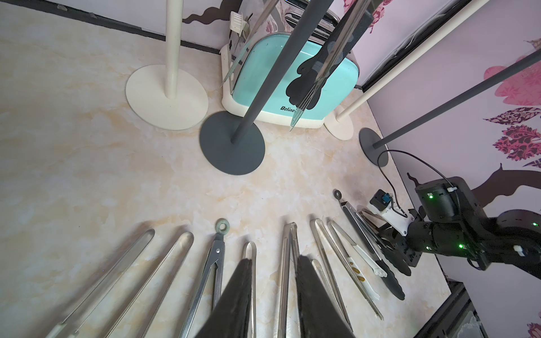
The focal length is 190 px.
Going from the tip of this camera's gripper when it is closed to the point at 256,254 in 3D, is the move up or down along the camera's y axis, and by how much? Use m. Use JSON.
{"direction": "down", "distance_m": 0.102}

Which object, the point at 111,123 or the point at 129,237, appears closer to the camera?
the point at 129,237

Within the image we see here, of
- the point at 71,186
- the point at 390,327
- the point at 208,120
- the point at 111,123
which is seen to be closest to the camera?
the point at 71,186

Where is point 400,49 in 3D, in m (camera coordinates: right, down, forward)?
(0.476, -0.393, 0.698)

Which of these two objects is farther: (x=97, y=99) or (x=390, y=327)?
(x=390, y=327)

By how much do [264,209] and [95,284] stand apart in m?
0.25

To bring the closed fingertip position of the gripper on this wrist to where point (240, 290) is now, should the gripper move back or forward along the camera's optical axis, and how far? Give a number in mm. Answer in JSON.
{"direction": "back", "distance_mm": 27}

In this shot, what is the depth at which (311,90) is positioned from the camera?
0.24 meters

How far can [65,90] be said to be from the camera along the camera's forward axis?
0.29 m

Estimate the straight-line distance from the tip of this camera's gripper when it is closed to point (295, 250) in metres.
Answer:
0.29

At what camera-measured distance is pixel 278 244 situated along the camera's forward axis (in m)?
0.36

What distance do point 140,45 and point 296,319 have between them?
56.3 centimetres

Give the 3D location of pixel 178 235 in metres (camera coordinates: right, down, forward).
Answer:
(-0.145, 0.106, 0.290)

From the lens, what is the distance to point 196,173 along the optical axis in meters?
0.34

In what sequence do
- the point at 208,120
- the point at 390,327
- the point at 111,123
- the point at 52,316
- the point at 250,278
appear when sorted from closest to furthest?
the point at 250,278
the point at 52,316
the point at 111,123
the point at 208,120
the point at 390,327

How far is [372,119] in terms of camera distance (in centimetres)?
72.5

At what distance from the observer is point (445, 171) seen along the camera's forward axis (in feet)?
2.09

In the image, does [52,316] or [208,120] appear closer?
[52,316]

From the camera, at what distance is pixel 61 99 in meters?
0.28

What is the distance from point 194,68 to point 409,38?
0.74m

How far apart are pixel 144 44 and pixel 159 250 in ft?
1.21

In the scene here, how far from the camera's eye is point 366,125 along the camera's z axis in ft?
2.27

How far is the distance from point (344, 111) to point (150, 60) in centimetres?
50.6

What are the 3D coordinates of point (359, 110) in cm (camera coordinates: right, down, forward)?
(32.2, -18.0, 70.0)

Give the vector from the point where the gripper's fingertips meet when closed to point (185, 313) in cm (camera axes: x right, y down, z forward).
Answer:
(-12.0, 14.5, 16.5)

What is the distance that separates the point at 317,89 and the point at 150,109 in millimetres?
291

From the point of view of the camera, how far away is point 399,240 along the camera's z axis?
400 millimetres
